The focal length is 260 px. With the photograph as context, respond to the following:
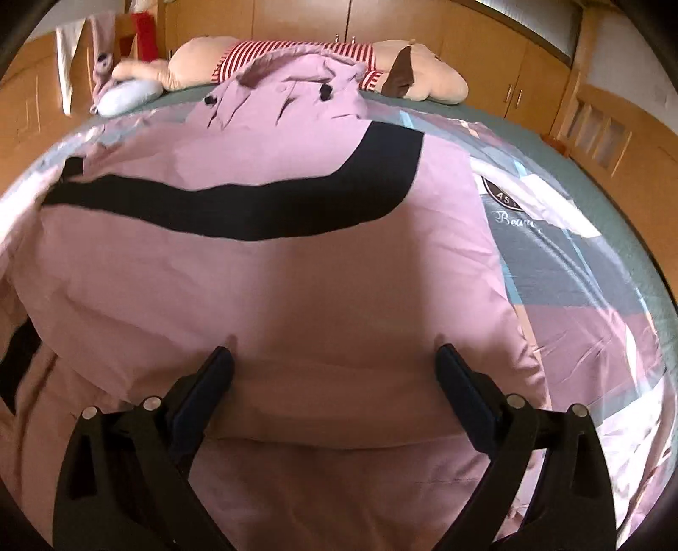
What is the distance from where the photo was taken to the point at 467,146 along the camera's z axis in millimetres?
367

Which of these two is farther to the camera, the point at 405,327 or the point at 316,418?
the point at 405,327

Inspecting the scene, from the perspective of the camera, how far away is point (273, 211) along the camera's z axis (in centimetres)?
14.7

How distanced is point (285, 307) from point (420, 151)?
0.15 metres

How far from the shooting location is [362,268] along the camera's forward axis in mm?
129

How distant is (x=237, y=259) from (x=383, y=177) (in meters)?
0.10

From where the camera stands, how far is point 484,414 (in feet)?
0.21

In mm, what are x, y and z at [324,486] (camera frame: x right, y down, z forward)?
(-4, 76, 73)

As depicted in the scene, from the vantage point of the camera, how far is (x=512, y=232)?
230 mm

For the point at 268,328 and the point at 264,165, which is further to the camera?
the point at 264,165

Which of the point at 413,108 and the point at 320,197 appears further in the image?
the point at 413,108

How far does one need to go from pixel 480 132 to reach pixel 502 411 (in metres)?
0.62

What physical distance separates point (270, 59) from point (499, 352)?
1.664 ft

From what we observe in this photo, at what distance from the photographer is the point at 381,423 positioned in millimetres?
89

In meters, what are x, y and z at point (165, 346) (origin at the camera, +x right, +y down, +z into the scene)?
(-0.077, 0.032, 0.099)

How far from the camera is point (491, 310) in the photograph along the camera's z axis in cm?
12.6

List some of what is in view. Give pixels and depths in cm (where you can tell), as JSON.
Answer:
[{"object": "patterned bedspread", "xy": [572, 271]}, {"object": "large pink padded coat", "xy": [275, 288], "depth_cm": 12.2}, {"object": "red striped shirt", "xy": [257, 52]}, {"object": "pale blue pillow", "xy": [126, 96]}, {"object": "bed", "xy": [507, 127], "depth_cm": 68.4}]

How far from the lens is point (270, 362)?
0.10 m
